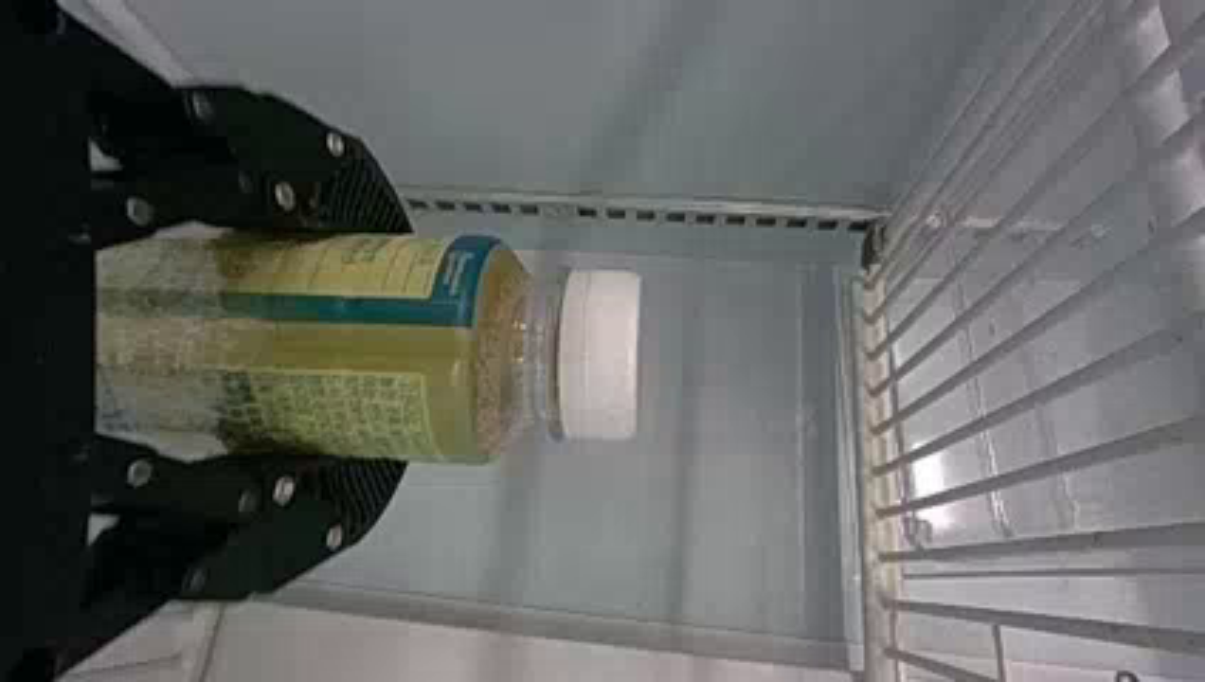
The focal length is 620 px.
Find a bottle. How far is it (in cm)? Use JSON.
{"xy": [353, 345], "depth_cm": 13.5}
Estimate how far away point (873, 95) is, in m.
0.21
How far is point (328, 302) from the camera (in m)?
0.14
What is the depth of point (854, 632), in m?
0.25
